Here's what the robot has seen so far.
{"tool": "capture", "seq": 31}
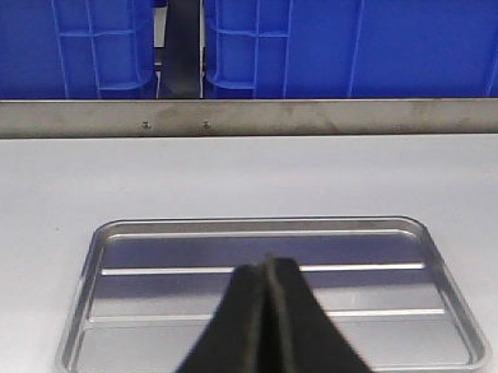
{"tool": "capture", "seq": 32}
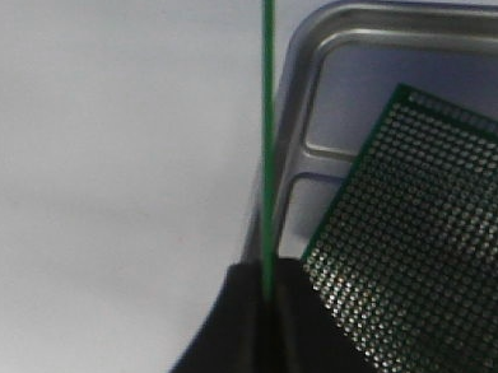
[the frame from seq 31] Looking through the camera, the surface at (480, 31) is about 564 millimeters away.
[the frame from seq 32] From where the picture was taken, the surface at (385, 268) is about 174 millimeters away.
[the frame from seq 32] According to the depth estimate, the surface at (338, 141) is 187 millimeters from the camera.
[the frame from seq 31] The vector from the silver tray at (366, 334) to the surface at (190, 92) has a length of 311 millimeters.
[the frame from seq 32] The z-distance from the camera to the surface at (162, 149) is 209 millimeters.
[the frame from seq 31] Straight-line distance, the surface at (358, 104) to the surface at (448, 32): 104 millimeters.
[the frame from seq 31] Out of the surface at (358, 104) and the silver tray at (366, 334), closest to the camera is the silver tray at (366, 334).
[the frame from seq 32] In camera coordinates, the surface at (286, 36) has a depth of 205 millimeters.
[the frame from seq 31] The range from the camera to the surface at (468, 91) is 607 millimeters.
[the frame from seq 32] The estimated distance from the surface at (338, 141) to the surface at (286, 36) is 43 millimeters.
